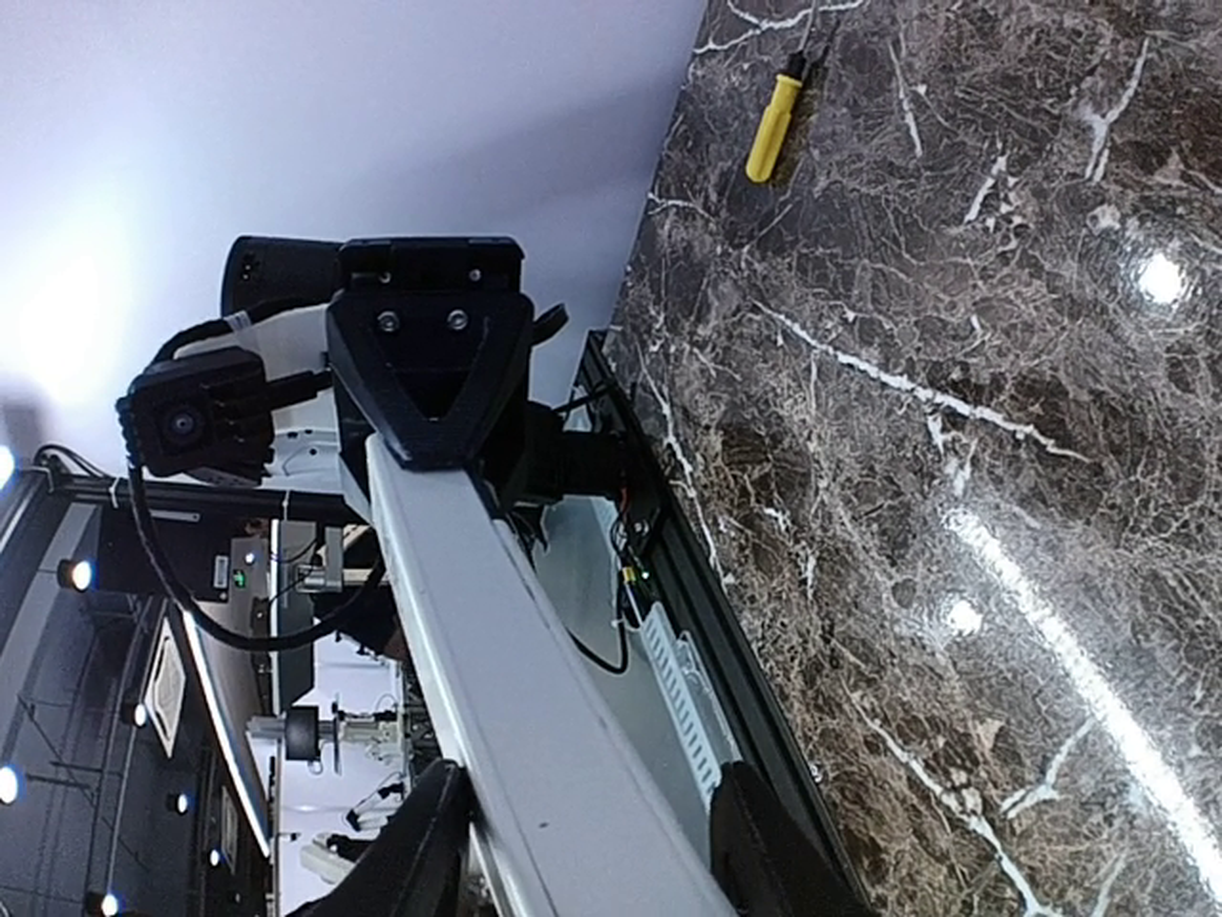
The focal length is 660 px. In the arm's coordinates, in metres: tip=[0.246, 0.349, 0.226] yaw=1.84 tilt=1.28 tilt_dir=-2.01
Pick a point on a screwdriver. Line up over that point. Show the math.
Screwdriver: at (774, 125)
Where the gripper would land: (1156, 649)
Offset right in the picture ≈ -0.178 m
Offset up in the picture ≈ 0.350 m
Picture right, in the arm's axes = (cos(yaw), sin(yaw)) = (cos(1.84), sin(1.84)) = (-0.266, 0.964)
Picture up, in the arm's axes = (-sin(yaw), cos(yaw)) = (-0.964, -0.266)
Move = offset right · picture right + offset up · picture up = -0.178 · (-0.266, 0.964) + 0.350 · (-0.964, -0.266) = (-0.290, -0.265) m
New position = tip + move = (0.246, 0.349) + (-0.290, -0.265) = (-0.044, 0.084) m
Distance to move = √((-0.290)² + (-0.265)²) = 0.393 m
Lined up before moving (within 0.02 m)? 0.393 ≥ 0.02, so no
